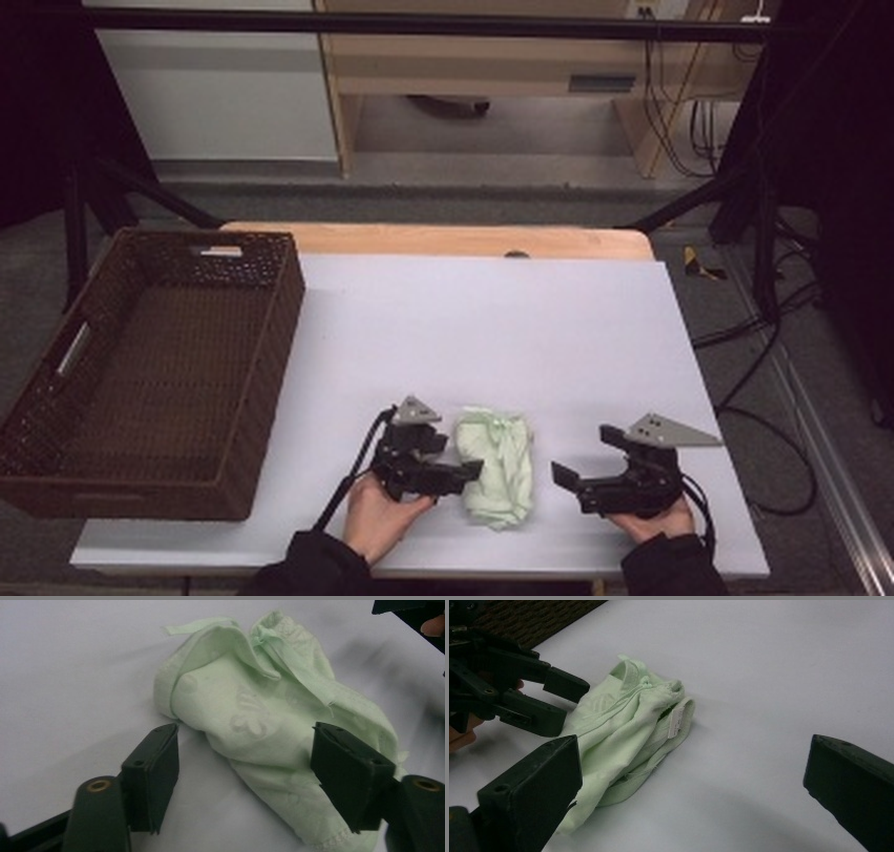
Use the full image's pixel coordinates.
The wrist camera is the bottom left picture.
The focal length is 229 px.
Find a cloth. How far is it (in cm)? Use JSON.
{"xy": [273, 726], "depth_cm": 10.6}
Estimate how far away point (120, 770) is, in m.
0.101
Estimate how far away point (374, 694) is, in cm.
20.3
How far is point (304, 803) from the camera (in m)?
0.100
